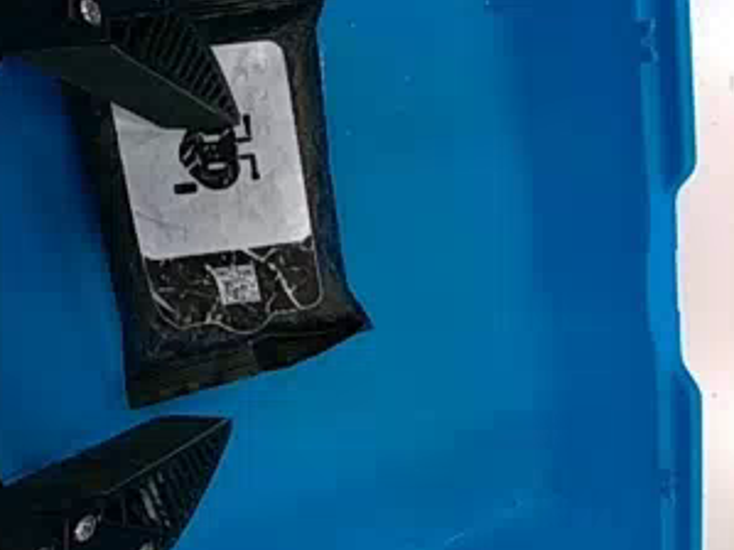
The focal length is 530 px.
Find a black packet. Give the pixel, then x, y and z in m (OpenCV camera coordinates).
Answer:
[217, 182], at (-0.049, -0.030, 0.180)

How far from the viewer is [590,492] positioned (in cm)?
26.3

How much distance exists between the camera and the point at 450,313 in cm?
24.4

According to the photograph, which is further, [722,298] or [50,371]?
[722,298]

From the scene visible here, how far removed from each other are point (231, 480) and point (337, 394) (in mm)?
56

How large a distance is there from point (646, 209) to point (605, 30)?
0.07 metres

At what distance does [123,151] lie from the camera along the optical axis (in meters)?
0.17

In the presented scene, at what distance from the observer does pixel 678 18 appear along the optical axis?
6.44 inches

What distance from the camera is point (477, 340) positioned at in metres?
0.25

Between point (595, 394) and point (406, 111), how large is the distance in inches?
6.11

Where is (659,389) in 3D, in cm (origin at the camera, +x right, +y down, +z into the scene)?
(11.9, 4.7, 20.5)

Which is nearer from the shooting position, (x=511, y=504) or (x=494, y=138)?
(x=494, y=138)

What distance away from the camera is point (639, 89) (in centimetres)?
17.6

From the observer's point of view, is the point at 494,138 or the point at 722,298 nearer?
the point at 494,138

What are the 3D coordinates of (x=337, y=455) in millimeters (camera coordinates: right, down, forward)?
(-13, 82, 244)

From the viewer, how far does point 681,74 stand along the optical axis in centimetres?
16.8

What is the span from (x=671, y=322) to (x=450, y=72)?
13.6 cm

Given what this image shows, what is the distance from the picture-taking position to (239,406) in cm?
22.5
